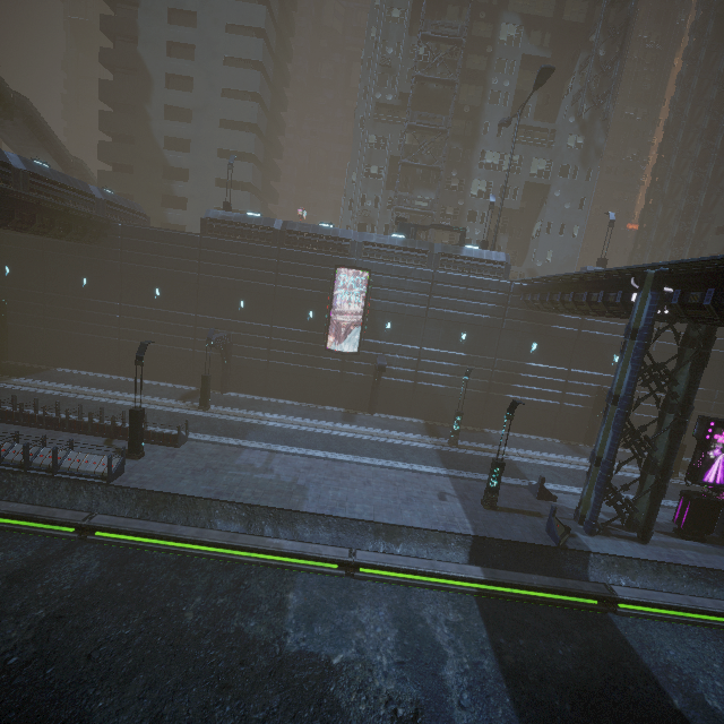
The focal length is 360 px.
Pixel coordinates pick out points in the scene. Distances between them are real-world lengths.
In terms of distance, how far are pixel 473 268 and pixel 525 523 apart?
18.4 m

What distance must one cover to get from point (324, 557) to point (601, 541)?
12594 mm

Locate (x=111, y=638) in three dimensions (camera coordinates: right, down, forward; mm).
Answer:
(-7014, 7742, 10133)

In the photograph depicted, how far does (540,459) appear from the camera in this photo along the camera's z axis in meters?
25.0

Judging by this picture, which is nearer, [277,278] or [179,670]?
[179,670]

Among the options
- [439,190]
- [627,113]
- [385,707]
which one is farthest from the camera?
[627,113]

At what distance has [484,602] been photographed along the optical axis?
525 inches

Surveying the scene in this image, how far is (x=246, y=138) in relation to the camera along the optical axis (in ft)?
129

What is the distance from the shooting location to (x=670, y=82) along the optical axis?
5972 cm

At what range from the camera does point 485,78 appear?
37.9 meters

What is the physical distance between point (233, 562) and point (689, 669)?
15.8 m

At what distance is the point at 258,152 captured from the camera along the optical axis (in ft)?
134

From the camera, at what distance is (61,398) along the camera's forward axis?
2338cm

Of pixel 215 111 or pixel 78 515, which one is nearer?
pixel 78 515

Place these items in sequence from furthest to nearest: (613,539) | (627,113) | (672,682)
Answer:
(627,113) > (613,539) > (672,682)

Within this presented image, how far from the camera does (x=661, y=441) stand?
16625 millimetres

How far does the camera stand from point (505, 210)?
4147cm

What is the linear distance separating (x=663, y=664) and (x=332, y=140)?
79005 millimetres

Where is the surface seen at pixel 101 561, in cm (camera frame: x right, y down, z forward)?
(-911, 697, 1264)

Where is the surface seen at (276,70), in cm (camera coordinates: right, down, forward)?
(-1071, -3654, 4541)

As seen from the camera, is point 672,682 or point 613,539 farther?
point 613,539

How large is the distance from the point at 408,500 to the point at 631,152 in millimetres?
73552

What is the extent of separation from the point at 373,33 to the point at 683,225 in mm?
41934
